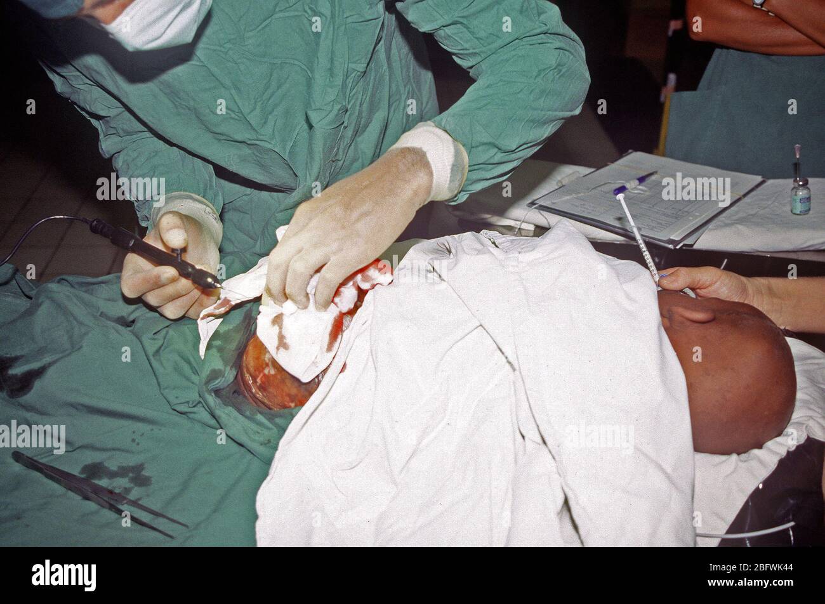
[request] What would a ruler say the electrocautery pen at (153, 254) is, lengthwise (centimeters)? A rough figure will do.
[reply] 13 centimeters.
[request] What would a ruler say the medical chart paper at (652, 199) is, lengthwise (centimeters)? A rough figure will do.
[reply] 30 centimeters.
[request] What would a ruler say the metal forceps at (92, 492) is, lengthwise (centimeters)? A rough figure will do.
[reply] 16 centimeters.
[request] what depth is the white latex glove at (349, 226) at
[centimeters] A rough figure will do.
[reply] 57 centimeters.
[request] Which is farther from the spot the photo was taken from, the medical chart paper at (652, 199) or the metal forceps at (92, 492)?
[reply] The medical chart paper.
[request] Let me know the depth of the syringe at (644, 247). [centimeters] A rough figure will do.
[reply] 69 centimeters.
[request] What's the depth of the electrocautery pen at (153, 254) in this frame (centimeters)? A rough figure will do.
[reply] 62 centimeters.
